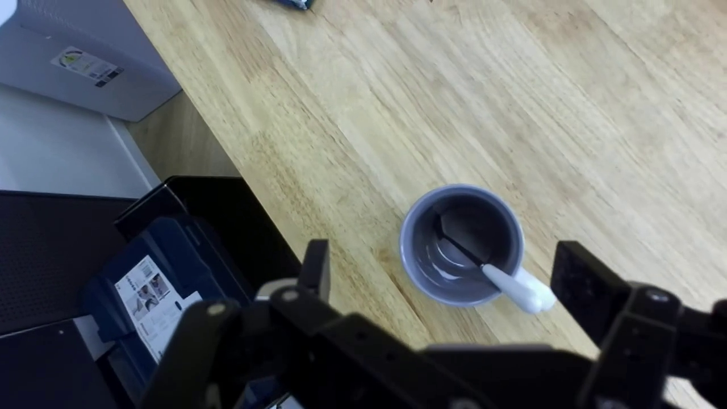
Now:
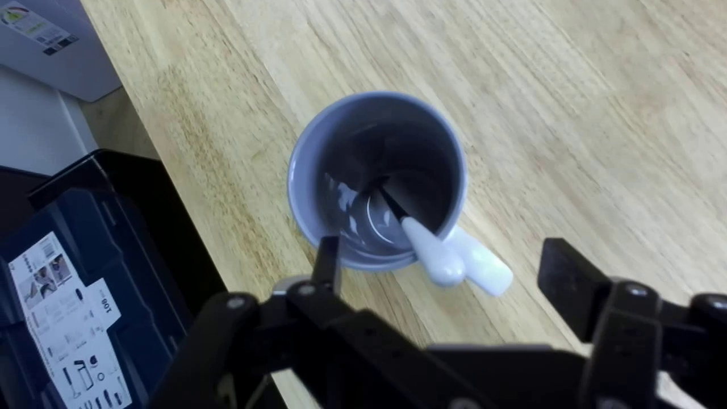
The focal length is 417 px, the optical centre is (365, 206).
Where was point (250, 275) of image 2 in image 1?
[347, 293]
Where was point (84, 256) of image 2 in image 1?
[178, 273]
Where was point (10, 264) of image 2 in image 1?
[116, 285]
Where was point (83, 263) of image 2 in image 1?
[178, 280]
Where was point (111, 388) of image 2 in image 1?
hidden
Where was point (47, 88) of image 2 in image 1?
[97, 115]
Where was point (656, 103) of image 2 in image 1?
[656, 142]
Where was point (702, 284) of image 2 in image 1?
[697, 280]
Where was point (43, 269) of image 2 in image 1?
[145, 287]
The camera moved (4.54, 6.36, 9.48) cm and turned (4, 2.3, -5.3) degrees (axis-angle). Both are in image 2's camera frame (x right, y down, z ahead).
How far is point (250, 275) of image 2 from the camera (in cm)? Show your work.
In image 1: (347, 293)
Lens distortion: small
Without the rotation = (347, 293) rotated by (-4, -2.3, 5.3) degrees = (320, 321)
Disparity in x = 320 - 250 = 70 px
Pixels from centre = 320 - 365 = -45 px
Depth = (focal length · move right - pixels from centre · move ahead) / disparity = (417 · 4.54 - (-45) · 9.48) / 70 = (1893.18 - (-426.6)) / 70 = 2319.78 / 70 = 33.1 cm
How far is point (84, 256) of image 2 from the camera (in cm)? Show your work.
In image 1: (178, 273)
Lens distortion: small
Without the rotation = (178, 273) rotated by (-4, -2.3, 5.3) degrees = (148, 286)
Disparity in x = 148 - 84 = 64 px
Pixels from centre = 148 - 365 = -217 px
Depth = (focal length · move right - pixels from centre · move ahead) / disparity = (417 · 4.54 - (-217) · 9.48) / 64 = (1893.18 - (-2057.16)) / 64 = 3950.34 / 64 = 61.7 cm
